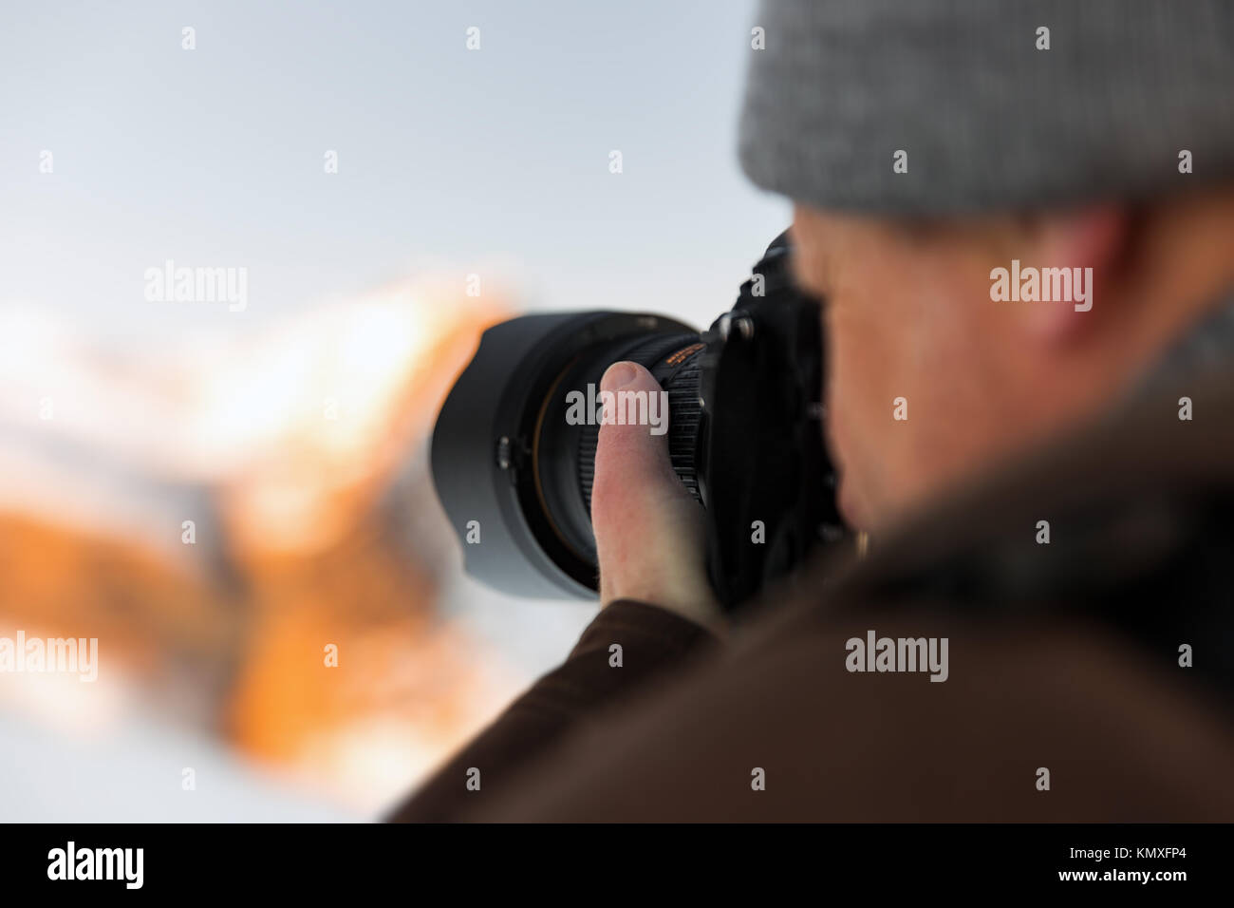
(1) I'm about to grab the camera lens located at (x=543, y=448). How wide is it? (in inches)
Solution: The camera lens located at (x=543, y=448) measures 4.2 inches across.
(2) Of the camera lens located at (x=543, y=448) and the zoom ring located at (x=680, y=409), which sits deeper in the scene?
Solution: When the camera lens located at (x=543, y=448) and the zoom ring located at (x=680, y=409) are compared by camera distance, the farther is the camera lens.
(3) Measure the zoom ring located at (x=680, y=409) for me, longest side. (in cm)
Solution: In real life, the zoom ring located at (x=680, y=409) is about 7.2 centimetres long.
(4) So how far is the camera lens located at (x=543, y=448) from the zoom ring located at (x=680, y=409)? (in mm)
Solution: distance from the camera lens located at (x=543, y=448) to the zoom ring located at (x=680, y=409) is roughly 101 millimetres
